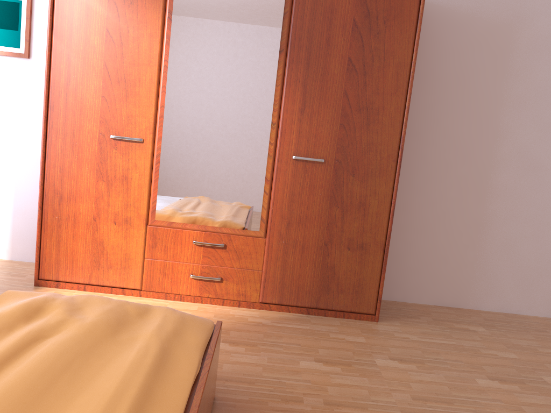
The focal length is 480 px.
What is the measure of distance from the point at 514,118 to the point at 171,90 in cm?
220

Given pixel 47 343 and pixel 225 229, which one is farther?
pixel 225 229

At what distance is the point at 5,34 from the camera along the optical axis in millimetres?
3019

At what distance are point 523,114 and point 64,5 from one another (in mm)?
2860

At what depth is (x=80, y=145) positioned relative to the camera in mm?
2664

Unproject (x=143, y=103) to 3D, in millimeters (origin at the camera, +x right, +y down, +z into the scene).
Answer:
(-728, -570, 2640)

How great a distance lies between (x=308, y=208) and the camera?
2.72 m

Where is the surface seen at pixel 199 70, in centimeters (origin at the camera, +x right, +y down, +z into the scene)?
(-42, -74, 262)

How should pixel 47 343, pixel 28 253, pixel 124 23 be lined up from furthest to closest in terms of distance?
pixel 28 253, pixel 124 23, pixel 47 343

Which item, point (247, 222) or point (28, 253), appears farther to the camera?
point (28, 253)

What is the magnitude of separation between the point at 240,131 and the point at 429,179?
1.35 metres

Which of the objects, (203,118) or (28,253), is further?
(28,253)

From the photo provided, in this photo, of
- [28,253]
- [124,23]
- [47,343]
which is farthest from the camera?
[28,253]

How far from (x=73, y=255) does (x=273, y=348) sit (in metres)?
1.30

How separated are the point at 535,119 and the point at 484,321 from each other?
1364 millimetres

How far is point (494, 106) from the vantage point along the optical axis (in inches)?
123

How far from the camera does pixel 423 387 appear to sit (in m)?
2.05

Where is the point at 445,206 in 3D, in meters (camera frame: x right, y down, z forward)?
(1.14, 0.00, 3.20)

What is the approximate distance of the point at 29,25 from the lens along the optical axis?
9.86ft

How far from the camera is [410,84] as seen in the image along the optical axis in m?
2.64

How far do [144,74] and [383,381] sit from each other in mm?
1979

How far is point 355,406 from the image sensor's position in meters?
1.83

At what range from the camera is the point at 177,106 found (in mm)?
2639
